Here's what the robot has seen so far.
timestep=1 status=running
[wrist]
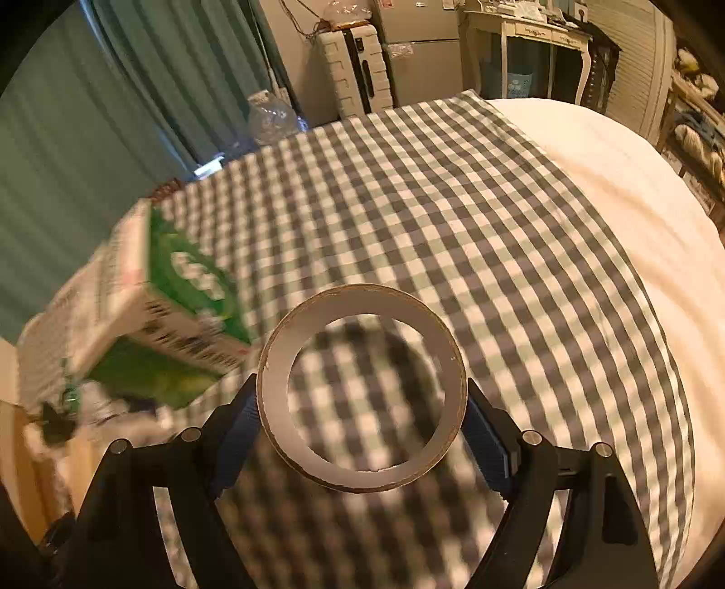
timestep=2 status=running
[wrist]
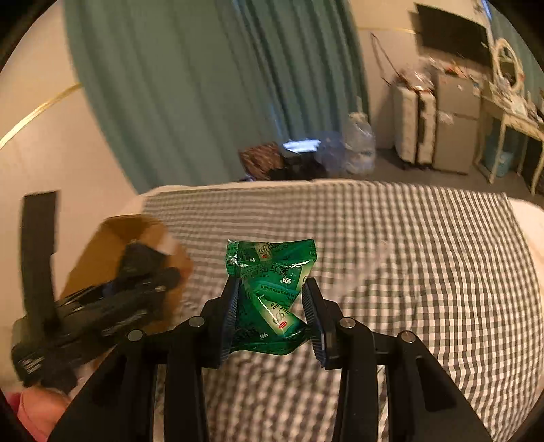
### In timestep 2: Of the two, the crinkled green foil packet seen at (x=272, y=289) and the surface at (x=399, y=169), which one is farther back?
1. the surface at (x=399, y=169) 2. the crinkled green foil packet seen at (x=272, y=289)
1

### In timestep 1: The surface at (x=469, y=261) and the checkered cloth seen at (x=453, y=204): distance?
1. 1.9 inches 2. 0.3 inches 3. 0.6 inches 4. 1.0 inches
1

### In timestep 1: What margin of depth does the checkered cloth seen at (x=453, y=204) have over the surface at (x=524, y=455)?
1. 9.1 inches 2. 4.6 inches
2

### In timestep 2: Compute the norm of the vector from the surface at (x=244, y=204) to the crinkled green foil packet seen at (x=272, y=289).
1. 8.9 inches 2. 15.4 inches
2

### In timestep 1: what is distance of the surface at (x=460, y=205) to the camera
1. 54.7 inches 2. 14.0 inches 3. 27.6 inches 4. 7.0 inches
4

